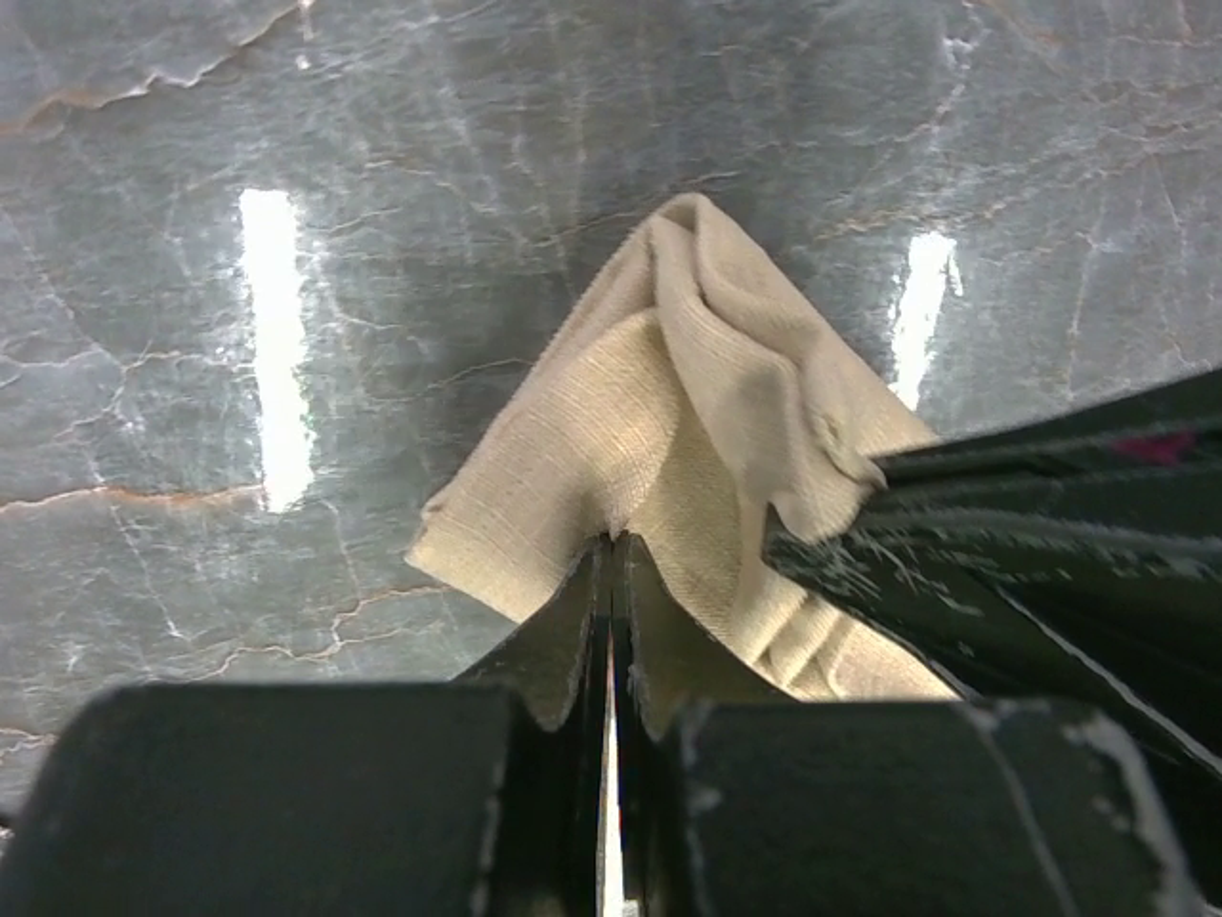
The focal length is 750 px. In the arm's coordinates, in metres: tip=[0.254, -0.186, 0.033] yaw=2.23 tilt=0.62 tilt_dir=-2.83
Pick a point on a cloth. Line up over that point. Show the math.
Cloth: at (694, 400)
Where the gripper would land: (589, 510)
Offset right in the picture ~ 0.015 m
Offset up in the picture ~ 0.032 m
Picture right, in the arm's axes = (cos(yaw), sin(yaw)) = (cos(2.23), sin(2.23)) = (-0.612, 0.790)
Picture up, in the arm's axes = (-sin(yaw), cos(yaw)) = (-0.790, -0.612)
Move = offset right * picture right + offset up * picture up = 0.015 * (-0.612, 0.790) + 0.032 * (-0.790, -0.612) = (-0.034, -0.008) m
New position = tip + move = (0.254, -0.186) + (-0.034, -0.008) = (0.220, -0.194) m
Distance to move = sqrt((-0.034)**2 + (-0.008)**2) = 0.035 m
Lined up before moving (within 0.02 m)? 0.035 >= 0.02, so no
